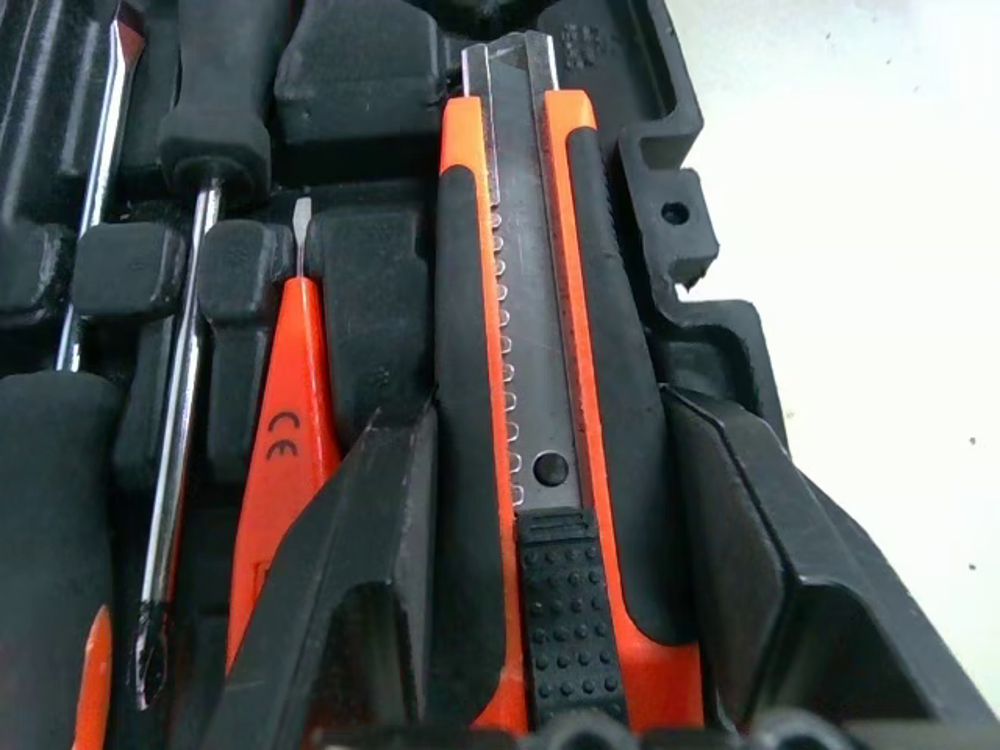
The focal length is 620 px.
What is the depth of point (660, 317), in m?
0.10
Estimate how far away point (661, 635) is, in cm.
7.8
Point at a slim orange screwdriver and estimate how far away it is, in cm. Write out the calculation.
Position in the image: (297, 453)
Edges: (256, 432), (336, 446)
Span in pixels = sqrt((336 - 256)^2 + (446 - 432)^2) = 81 px
Actual span ≈ 1.2 cm
Depth = focal length * actual span / span in pixels = 620 * 1.2 / 81 = 9.2 cm
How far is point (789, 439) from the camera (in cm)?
11.4
